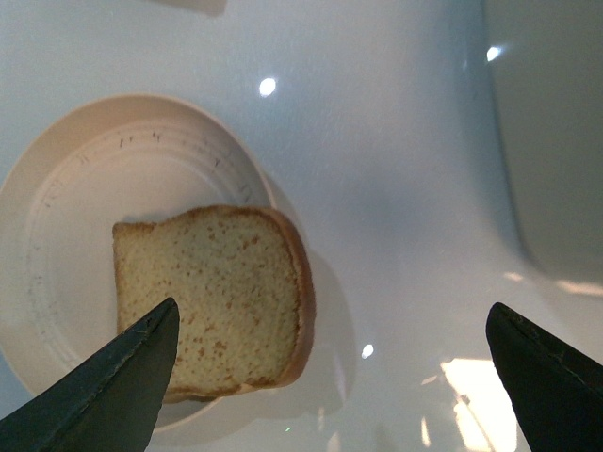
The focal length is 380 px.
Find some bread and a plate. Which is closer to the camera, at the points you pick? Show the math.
Bread: pixel (233, 267), depth ≈ 21.0 cm
Plate: pixel (130, 157), depth ≈ 27.9 cm
Depths: 21.0 < 27.9
Answer: bread
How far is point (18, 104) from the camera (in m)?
0.322
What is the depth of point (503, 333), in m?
0.094
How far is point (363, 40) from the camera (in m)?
0.264
